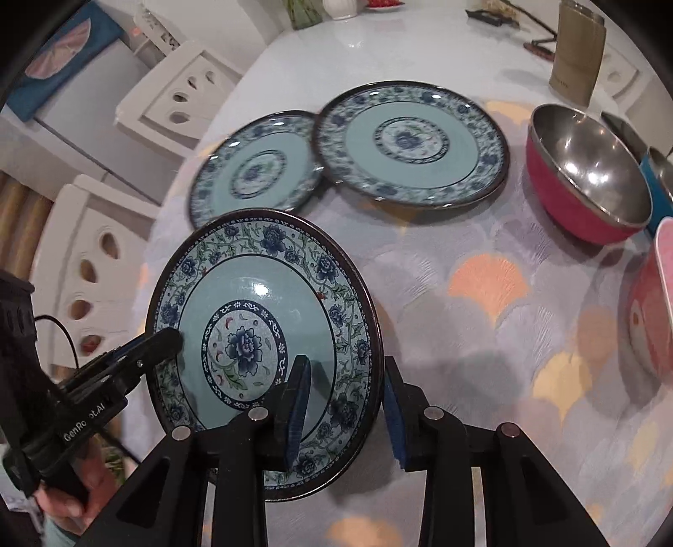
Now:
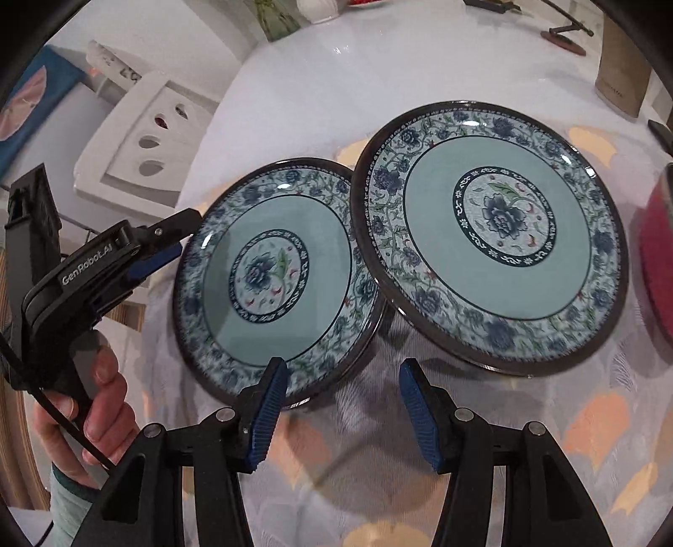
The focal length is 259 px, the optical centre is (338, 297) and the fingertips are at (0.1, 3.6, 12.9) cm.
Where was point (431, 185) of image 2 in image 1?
[364, 124]
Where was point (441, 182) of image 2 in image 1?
[371, 123]
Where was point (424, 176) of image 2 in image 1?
[361, 120]
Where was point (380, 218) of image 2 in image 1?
[327, 136]
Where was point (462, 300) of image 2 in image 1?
[367, 173]
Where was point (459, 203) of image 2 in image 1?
[378, 133]
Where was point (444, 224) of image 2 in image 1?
[366, 142]
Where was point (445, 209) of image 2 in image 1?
[369, 135]
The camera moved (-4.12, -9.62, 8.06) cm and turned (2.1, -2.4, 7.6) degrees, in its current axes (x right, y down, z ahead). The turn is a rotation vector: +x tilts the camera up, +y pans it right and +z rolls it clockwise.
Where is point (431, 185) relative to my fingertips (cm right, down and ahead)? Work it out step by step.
Same point in image 1: (364, 124)
Lens distortion: too large to triangulate
Estimated depth ≈ 13.3 cm
Right of the camera ≈ 5.4 cm
Down from the camera ≈ -6.5 cm
Offset = (right, down, depth) - fingertips = (5.4, -6.5, 13.3) - (0.1, 3.6, 12.9) = (5.3, -10.1, 0.4) cm
Between the fingers? no
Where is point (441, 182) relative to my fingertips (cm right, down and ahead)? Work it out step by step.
Same point in image 1: (371, 123)
Lens distortion: too large to triangulate
Estimated depth ≈ 13.2 cm
Right of the camera ≈ 6.0 cm
Down from the camera ≈ -6.7 cm
Offset = (right, down, depth) - fingertips = (6.0, -6.7, 13.2) - (0.1, 3.6, 12.9) = (5.9, -10.3, 0.3) cm
Between the fingers? no
